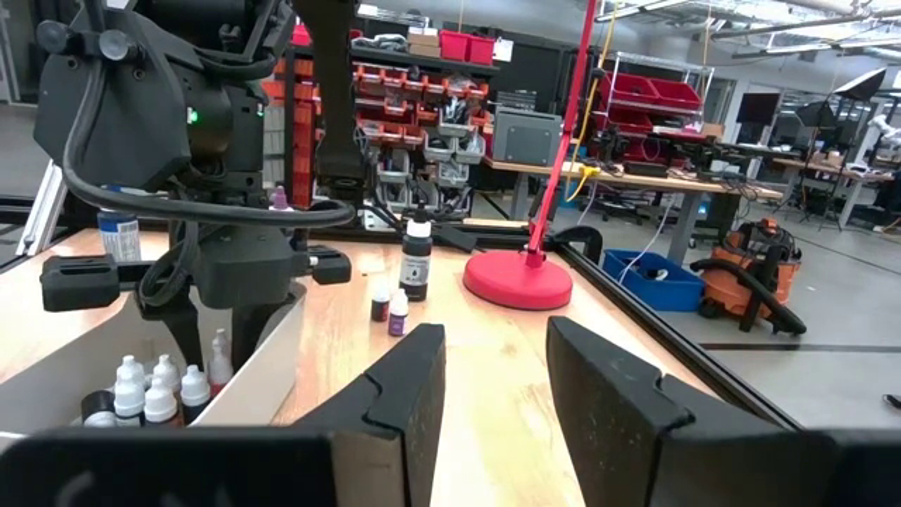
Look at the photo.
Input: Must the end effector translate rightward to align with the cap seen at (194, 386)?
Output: No.
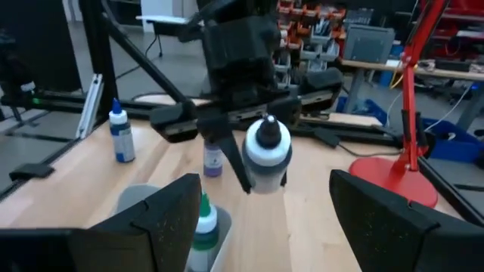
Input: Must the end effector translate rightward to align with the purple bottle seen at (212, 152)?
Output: No.
